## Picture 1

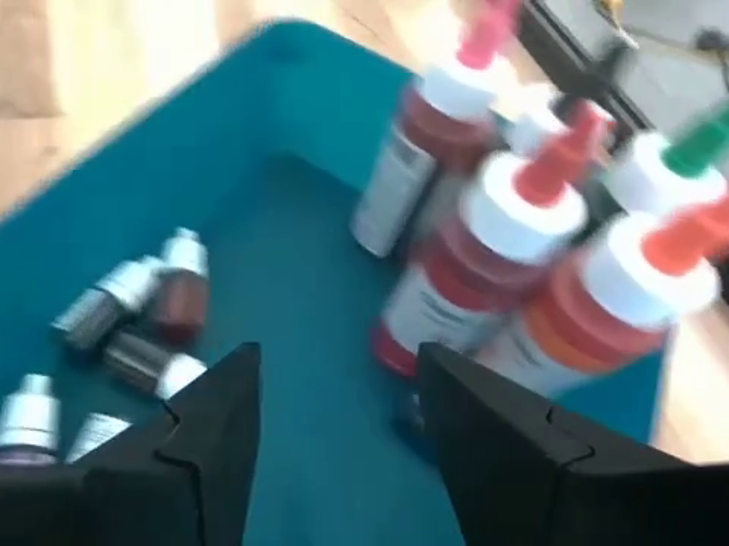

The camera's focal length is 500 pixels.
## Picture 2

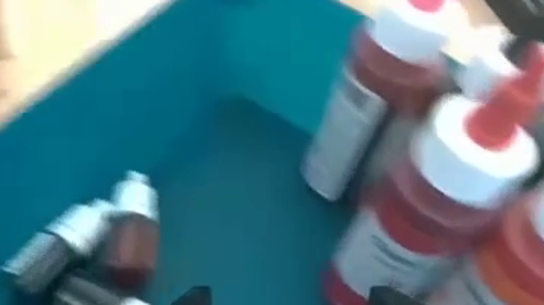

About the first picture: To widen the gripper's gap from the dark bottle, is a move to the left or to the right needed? right
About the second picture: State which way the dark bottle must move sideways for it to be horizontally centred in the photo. right
